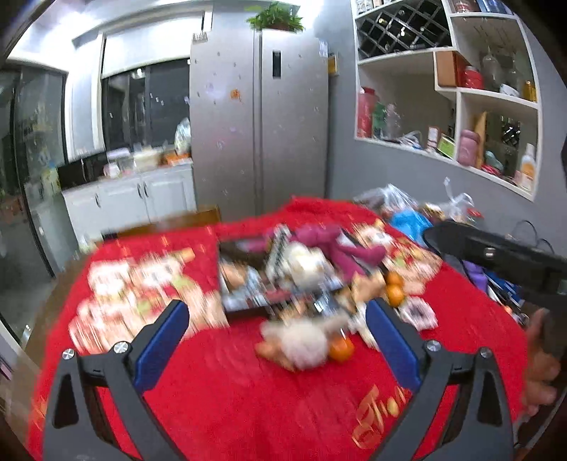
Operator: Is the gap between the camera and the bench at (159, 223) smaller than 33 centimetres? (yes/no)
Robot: no
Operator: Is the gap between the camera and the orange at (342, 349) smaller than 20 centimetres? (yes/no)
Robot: no
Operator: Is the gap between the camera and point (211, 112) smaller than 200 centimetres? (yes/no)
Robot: yes
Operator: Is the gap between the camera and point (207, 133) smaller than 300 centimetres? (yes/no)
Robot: yes
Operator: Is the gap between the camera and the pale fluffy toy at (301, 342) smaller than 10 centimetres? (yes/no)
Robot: no
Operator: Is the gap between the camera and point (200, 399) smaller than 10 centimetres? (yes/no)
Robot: no
